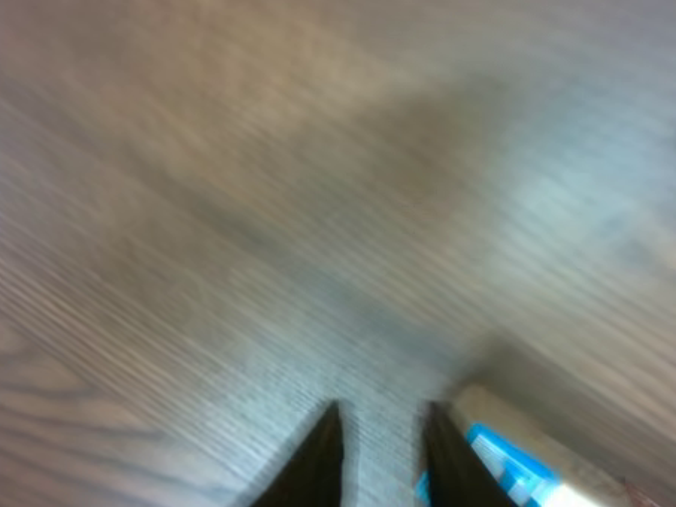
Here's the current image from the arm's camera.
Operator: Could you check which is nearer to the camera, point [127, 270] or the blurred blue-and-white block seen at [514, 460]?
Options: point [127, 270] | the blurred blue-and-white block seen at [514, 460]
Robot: the blurred blue-and-white block seen at [514, 460]
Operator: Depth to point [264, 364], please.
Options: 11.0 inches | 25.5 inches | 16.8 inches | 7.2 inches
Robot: 7.2 inches
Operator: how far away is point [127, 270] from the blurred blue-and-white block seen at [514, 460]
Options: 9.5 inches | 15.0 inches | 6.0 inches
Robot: 6.0 inches
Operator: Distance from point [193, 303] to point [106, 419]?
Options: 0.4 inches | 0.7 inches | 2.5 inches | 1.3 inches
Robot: 2.5 inches
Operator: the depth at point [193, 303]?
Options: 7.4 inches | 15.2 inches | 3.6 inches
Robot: 7.4 inches
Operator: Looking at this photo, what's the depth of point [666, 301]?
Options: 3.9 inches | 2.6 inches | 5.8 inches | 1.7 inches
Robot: 5.8 inches
